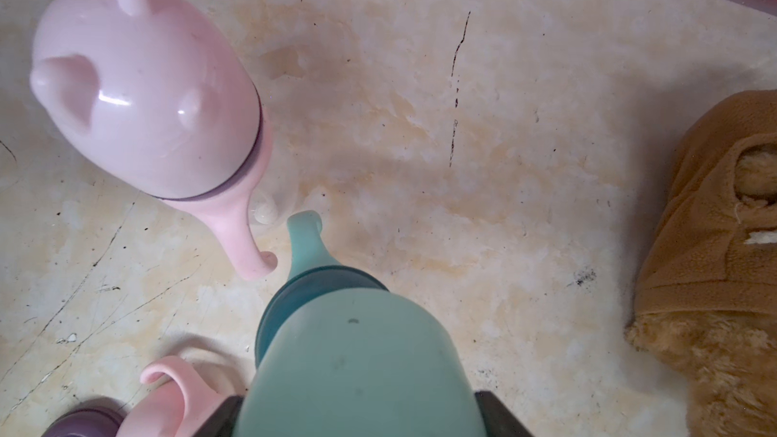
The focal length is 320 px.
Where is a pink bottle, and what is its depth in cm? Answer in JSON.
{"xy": [142, 85], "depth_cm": 9.9}
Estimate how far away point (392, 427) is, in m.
0.067
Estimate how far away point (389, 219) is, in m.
0.287
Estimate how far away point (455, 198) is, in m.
0.294
